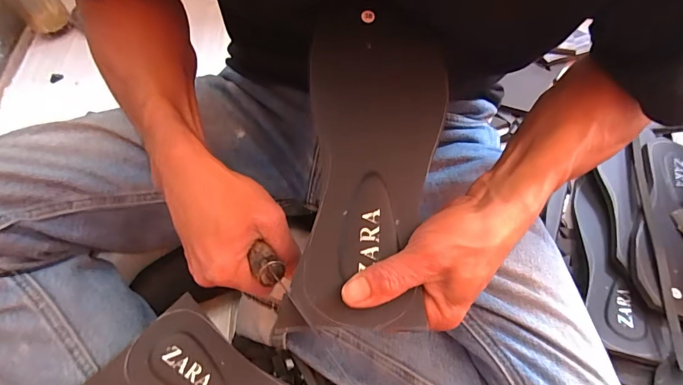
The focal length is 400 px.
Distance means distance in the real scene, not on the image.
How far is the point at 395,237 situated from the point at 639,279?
31.6cm

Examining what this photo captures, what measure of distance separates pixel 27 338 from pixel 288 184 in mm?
245

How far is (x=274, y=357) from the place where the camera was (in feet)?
1.392

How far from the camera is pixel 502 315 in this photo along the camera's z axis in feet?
1.031

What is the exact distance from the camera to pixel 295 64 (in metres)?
0.382

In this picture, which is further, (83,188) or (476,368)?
(83,188)

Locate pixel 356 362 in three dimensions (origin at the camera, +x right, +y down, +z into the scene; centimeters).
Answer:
(1.5, 16.4, 38.0)

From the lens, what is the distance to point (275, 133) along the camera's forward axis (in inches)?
16.20

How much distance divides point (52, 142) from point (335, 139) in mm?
277

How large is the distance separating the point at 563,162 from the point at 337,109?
16.3cm

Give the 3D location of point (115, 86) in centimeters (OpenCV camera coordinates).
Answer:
(-17.6, -8.3, 32.4)

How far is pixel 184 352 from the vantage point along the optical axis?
34.9cm

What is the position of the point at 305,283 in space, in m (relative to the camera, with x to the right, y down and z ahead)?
(-0.022, 0.057, 0.247)

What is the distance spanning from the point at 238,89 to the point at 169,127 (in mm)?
159

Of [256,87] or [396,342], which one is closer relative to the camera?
[396,342]

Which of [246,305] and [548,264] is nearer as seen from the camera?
[548,264]

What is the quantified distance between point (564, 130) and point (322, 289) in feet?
0.662

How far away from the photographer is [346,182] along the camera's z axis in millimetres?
269

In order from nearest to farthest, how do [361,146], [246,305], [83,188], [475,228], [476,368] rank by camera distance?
[475,228] < [361,146] < [476,368] < [83,188] < [246,305]

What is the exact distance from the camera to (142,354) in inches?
13.49

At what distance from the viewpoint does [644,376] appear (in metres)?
0.355

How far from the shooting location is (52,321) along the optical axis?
339 mm

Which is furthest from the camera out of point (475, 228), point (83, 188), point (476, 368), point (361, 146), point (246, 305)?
point (246, 305)
